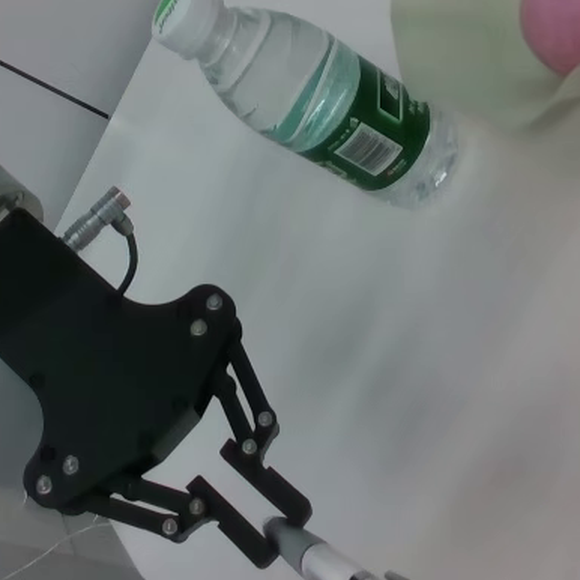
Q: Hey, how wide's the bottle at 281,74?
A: Maybe 5.7 cm.
